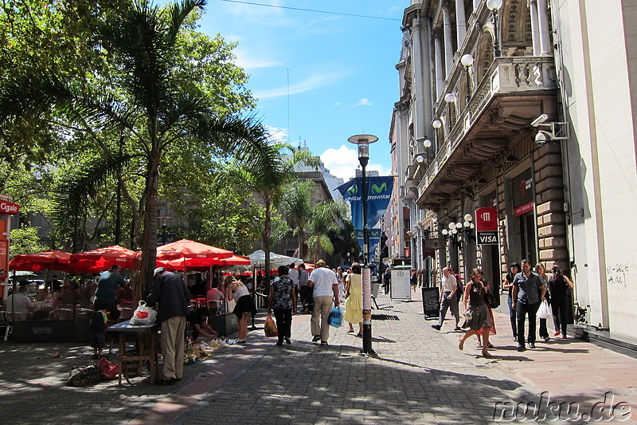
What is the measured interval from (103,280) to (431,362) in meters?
6.38

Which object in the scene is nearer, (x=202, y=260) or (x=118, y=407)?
(x=118, y=407)

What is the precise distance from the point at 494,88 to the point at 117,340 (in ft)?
35.1

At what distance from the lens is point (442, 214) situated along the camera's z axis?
102ft

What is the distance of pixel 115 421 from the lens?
530 centimetres

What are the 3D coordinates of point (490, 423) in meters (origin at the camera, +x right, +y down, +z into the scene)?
(1.77, 2.16, 5.32)

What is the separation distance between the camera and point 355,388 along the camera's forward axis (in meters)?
6.90

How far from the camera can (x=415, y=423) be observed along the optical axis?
5320 mm

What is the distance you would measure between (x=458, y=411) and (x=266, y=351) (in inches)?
198

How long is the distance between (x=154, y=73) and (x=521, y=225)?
12.5 m

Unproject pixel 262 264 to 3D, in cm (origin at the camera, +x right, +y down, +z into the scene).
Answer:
(-287, 265, 2655)

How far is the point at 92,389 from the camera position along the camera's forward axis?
6816 millimetres

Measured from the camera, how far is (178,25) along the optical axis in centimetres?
1091

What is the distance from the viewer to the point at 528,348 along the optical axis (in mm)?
10156

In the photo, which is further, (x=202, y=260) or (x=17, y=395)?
(x=202, y=260)

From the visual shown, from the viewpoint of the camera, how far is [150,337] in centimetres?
716

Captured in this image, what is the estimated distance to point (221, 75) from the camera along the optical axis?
2188 centimetres

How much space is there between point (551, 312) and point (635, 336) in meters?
1.94

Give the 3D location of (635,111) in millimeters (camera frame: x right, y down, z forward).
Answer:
(5680, -1815, 9305)

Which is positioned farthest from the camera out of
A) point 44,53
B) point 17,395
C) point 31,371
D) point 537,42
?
point 537,42

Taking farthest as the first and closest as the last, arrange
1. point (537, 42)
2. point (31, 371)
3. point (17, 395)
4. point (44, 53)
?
1. point (537, 42)
2. point (44, 53)
3. point (31, 371)
4. point (17, 395)

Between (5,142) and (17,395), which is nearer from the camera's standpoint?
(17,395)

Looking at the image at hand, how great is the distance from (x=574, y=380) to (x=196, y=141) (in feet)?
30.1
